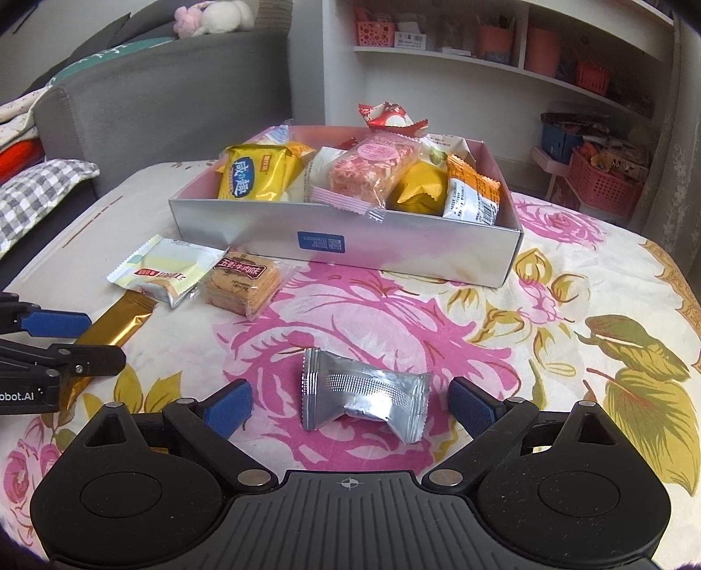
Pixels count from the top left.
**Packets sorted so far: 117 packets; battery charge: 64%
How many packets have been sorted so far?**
So far, 117 packets have been sorted.

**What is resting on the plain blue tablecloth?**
The tablecloth isn't plain blue but pale with pink flowers and leaves, and it has a box and some wrapped packets on it.

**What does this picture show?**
Black gripper arms reach over a table where wrapped snacks lie in and around an open box, with a grey sofa and shelves behind.

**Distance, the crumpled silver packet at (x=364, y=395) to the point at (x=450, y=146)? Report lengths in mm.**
roughly 244 millimeters

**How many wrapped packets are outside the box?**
There are four wrapped packets outside the box.

